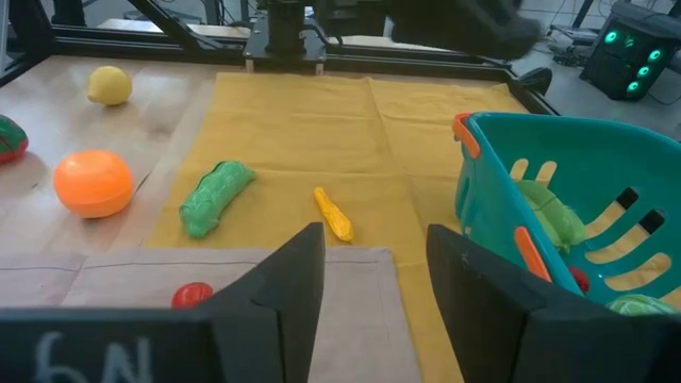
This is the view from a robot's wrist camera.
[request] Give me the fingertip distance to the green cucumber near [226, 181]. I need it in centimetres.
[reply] 21.8 centimeters in a straight line.
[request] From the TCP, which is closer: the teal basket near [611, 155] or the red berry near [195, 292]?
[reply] The red berry is nearer.
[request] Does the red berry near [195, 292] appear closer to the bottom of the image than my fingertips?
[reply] Yes.
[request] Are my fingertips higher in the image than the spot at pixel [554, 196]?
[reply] No.
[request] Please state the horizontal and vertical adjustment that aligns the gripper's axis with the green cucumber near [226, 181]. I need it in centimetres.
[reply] Move the gripper 10.8 centimeters to the left and 4.3 centimeters down.
